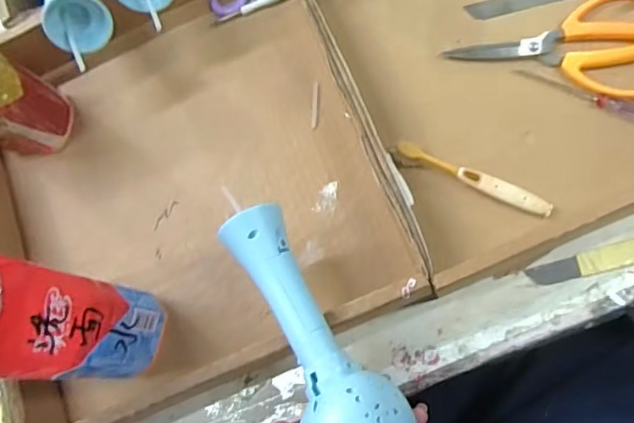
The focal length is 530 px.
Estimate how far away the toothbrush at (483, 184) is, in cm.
43.3
